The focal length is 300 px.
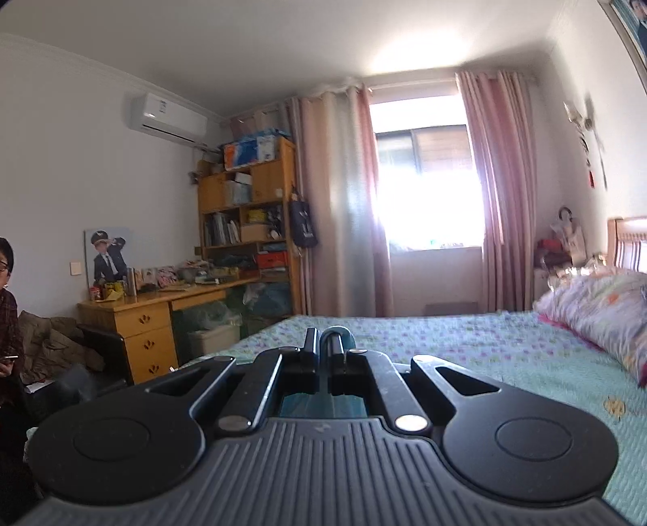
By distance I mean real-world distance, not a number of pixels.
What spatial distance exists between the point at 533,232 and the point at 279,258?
2.17 metres

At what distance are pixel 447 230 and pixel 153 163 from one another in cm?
276.7

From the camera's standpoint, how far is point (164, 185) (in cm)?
235.7

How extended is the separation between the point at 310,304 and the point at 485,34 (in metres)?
2.75

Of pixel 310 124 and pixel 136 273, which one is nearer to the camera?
pixel 136 273

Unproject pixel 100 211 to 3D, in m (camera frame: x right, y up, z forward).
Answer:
(-1.625, 0.370, 1.730)

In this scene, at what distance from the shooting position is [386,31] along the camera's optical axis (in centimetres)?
175.6

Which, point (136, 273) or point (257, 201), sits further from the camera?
point (257, 201)

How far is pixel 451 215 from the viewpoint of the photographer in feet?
9.12

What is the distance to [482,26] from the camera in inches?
59.26

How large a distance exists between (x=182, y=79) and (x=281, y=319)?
7.712 feet

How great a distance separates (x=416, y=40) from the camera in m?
1.83

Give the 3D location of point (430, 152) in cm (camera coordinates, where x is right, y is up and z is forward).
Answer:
(116.8, 122.6, 306.5)

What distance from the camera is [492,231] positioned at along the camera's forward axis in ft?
7.44

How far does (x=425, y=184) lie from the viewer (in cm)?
304.3

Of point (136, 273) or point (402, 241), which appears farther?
point (402, 241)

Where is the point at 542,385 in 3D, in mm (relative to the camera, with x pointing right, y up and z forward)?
(662, -375, 690)

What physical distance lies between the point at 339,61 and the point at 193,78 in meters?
1.30

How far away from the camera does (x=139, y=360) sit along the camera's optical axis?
146.2 centimetres

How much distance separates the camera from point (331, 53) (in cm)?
206.8

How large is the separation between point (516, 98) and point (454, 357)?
236.2cm
